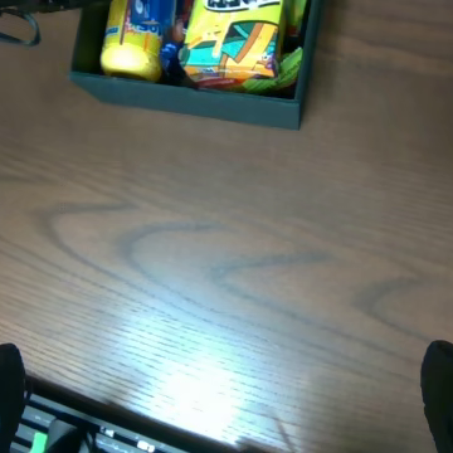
Question: Would the gripper have to move left or right to meet the box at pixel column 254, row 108?
Answer: right

Question: What's the approach-axis offset to the box from the fingertips? (Unit: inches)
Answer: 11.2

Question: Should the gripper go up or down in the onboard camera view so it's aimed squarely at the box?
Answer: up

